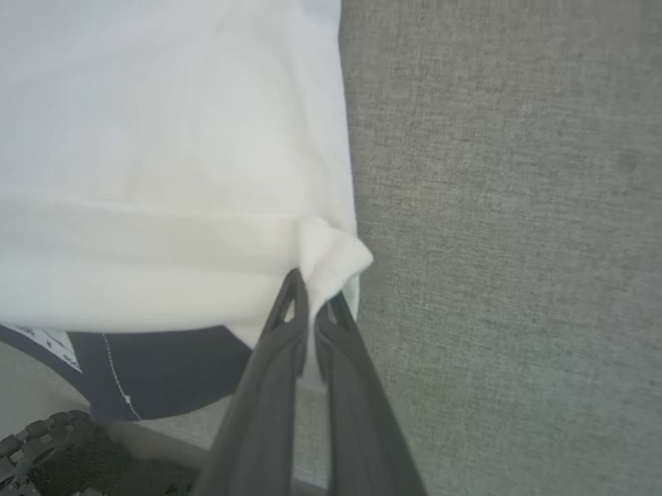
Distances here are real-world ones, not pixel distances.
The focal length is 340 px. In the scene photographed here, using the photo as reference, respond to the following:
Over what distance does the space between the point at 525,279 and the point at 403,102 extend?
0.251ft

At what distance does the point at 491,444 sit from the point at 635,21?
0.515 ft

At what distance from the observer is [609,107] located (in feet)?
0.391

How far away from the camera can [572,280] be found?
120 millimetres

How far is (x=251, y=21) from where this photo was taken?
12.9 cm

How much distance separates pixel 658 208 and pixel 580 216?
0.075 feet

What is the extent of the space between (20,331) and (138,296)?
9.6cm

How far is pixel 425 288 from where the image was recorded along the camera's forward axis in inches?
5.05

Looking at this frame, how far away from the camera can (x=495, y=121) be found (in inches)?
4.91

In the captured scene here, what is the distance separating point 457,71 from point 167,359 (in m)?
0.164

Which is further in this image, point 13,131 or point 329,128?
point 13,131

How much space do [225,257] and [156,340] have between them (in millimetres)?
55

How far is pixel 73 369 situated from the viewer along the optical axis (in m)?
0.160

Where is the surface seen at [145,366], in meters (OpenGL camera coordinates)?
(-0.083, -0.053, -0.145)

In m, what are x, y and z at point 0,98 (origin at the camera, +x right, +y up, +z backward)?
(-0.163, 0.074, -0.148)

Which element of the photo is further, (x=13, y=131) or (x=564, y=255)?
(x=13, y=131)

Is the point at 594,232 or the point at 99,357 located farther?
the point at 99,357

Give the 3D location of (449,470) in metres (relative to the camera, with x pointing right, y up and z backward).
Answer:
(0.045, -0.085, -0.133)

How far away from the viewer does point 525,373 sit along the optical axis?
0.407 ft

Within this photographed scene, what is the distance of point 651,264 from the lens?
0.116 metres

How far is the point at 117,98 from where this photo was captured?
0.138 m
